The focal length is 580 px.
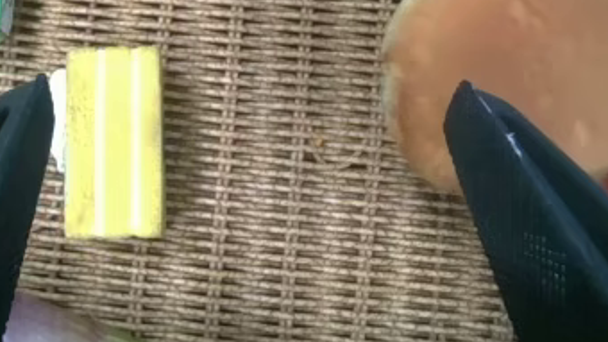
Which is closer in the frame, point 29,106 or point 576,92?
point 29,106

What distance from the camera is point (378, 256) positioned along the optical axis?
233 millimetres

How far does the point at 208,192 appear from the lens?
8.78 inches

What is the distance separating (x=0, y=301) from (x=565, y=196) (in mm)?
96

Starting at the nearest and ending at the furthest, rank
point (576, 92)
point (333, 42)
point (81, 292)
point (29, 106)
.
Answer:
point (29, 106)
point (576, 92)
point (81, 292)
point (333, 42)

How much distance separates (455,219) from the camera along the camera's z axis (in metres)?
0.24

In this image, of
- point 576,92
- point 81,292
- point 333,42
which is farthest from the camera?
point 333,42

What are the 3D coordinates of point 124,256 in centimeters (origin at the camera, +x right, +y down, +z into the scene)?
(-6.8, 3.3, 21.5)

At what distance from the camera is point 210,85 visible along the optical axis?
225 mm

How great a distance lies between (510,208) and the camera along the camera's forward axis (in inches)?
4.36

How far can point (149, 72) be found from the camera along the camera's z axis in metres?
0.19

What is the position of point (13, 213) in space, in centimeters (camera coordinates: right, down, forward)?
(-5.1, 0.8, 9.7)

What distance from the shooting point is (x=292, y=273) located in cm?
22.7

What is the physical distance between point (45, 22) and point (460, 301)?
0.633 ft

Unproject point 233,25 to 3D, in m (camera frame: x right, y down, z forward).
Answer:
(-0.028, -0.057, 0.224)

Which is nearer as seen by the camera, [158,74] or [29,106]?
[29,106]

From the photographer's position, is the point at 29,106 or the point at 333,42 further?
the point at 333,42

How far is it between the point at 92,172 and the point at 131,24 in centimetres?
6.7

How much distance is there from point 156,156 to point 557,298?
0.416 ft

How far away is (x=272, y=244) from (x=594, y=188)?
5.47 inches

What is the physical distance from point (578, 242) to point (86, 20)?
0.611 feet

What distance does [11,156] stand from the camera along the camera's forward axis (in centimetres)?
9.7

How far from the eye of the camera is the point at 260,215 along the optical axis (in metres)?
0.23
